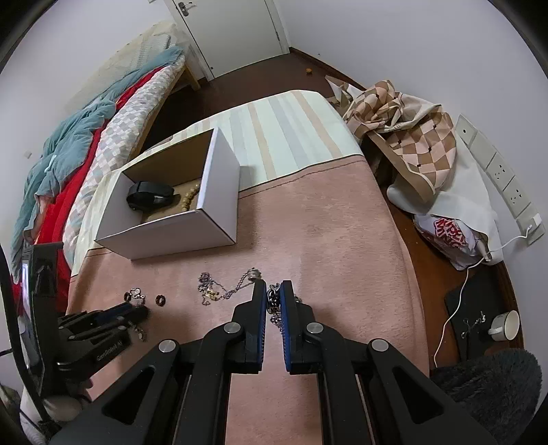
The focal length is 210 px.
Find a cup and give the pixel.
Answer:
[506, 325]

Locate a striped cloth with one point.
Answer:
[284, 136]

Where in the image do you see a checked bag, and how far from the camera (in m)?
(411, 126), 0.480 m

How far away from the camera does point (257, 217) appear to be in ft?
0.745

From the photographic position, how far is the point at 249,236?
0.719 ft

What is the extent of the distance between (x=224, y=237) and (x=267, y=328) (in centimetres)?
9.5

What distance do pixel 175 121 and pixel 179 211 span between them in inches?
64.15

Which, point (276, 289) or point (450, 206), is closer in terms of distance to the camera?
point (276, 289)

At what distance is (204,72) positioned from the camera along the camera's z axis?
1.653 metres

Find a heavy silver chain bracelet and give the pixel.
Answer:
(272, 301)

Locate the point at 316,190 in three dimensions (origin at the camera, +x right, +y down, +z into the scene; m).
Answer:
(0.047, -0.046, 0.222)

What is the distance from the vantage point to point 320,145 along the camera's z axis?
0.250 m

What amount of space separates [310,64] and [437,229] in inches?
67.34

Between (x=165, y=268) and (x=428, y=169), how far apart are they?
62.4cm

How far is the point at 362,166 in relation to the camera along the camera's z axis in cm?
22.1

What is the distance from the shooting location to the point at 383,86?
48.3 centimetres

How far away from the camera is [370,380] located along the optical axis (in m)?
0.052

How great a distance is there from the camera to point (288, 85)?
1.234 meters

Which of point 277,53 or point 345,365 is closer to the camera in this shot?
point 345,365

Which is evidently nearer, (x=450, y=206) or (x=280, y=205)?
(x=280, y=205)

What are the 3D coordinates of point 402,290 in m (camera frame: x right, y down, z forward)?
(0.113, 0.051, 0.154)
